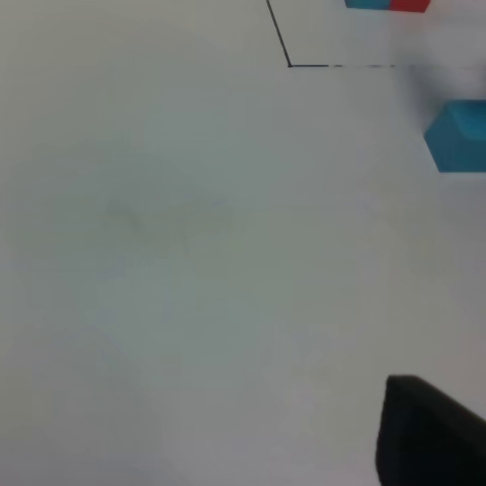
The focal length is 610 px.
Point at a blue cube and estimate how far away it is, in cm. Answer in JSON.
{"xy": [458, 137], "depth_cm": 44.5}
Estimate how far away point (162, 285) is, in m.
0.39
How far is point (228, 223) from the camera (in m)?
0.42
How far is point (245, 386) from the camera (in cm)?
35.2
